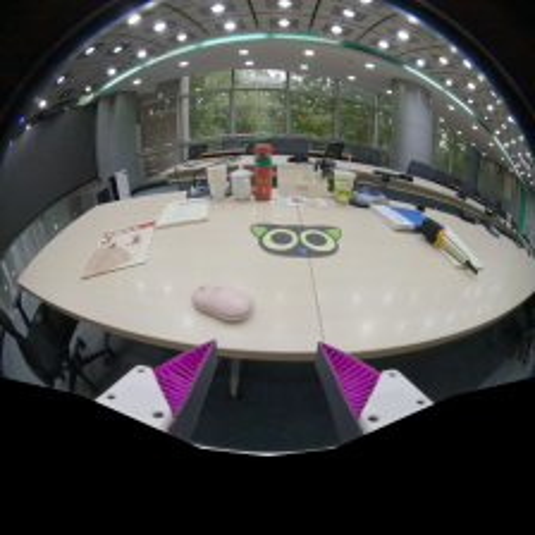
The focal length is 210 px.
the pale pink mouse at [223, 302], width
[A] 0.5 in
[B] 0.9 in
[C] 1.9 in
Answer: [C]
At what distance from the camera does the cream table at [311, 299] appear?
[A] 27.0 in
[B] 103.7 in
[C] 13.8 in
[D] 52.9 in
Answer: [C]
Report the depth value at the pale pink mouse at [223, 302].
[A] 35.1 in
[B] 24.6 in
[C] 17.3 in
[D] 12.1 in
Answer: [D]
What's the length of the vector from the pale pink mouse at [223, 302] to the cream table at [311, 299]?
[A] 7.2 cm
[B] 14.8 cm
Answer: [B]
